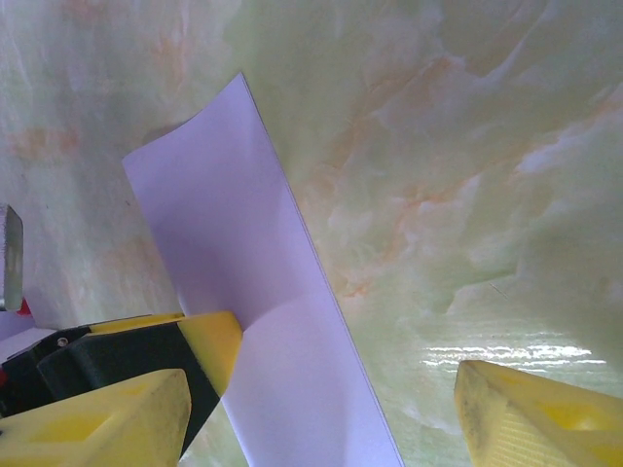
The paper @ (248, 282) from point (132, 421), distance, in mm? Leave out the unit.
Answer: 118
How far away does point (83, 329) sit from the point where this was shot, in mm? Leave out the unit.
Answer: 198
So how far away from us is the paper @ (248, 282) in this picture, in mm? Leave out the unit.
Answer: 186
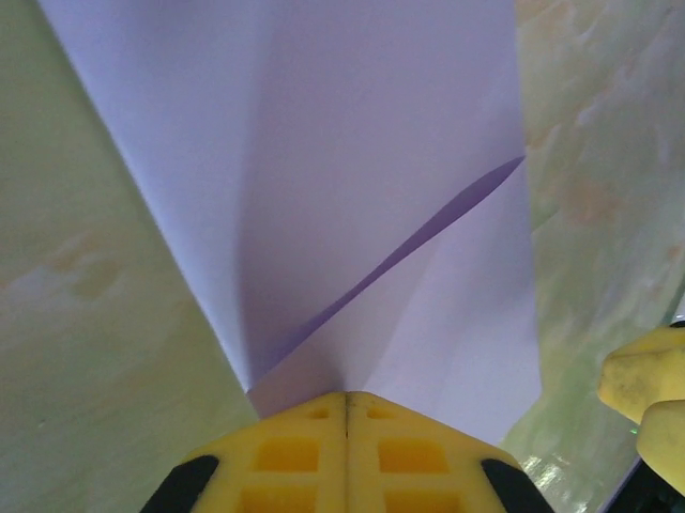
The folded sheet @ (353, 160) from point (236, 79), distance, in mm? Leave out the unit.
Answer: 28
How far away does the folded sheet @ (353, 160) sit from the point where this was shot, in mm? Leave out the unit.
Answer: 86
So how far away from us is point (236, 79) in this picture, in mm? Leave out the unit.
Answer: 68
